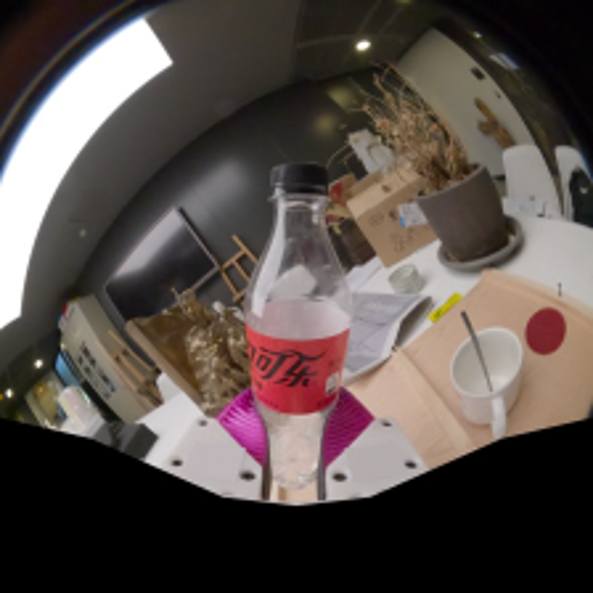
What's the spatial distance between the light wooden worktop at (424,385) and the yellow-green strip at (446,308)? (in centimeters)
19.1 centimeters.
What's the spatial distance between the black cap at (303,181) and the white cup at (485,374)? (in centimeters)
27.6 centimeters.
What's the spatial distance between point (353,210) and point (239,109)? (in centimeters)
248.6 centimeters.
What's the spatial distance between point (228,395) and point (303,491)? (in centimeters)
29.1 centimeters.
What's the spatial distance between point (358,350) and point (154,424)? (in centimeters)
119.6 centimeters.
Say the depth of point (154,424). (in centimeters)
94.2 centimeters.
